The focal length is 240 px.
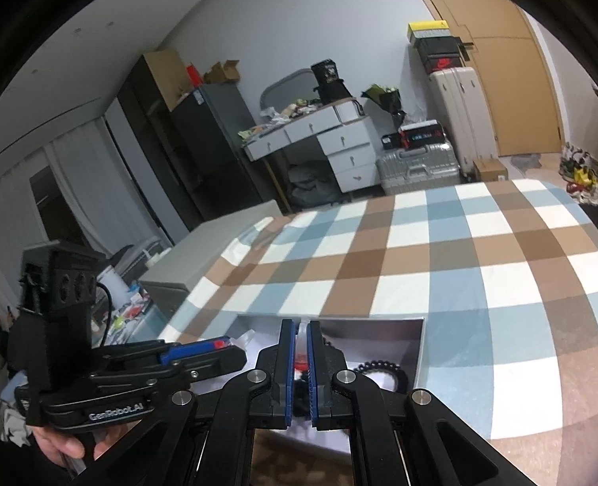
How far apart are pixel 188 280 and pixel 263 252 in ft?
0.549

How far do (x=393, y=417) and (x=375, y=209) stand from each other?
0.438 m

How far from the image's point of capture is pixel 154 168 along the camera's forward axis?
2431 millimetres

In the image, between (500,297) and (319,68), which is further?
(319,68)

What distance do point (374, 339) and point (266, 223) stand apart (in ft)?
1.577

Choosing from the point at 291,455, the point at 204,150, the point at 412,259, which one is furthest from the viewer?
the point at 204,150

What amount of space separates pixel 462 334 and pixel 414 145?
1.251m

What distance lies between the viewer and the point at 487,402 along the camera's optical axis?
10.7cm

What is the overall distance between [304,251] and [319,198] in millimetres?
1526

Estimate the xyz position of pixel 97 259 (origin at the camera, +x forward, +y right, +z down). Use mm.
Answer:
(152, -168, 9)

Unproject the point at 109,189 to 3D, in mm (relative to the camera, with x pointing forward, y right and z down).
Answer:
(2507, -2535, -788)

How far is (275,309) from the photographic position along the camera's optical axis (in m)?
0.324

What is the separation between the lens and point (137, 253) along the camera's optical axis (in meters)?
1.554

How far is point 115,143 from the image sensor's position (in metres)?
2.334

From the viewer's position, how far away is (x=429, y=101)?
146.0cm

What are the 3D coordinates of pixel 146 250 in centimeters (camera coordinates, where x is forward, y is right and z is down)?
(152.1, -110.1, 3.4)

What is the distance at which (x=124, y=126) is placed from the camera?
7.187 ft

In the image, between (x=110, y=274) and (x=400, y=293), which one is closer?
(x=400, y=293)

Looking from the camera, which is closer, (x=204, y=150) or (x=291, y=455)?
(x=291, y=455)

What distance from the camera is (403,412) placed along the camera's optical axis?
0.059m

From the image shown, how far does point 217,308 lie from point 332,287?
0.693ft

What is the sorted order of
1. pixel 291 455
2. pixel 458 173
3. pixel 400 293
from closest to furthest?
pixel 291 455, pixel 400 293, pixel 458 173

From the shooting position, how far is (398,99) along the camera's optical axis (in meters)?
1.425
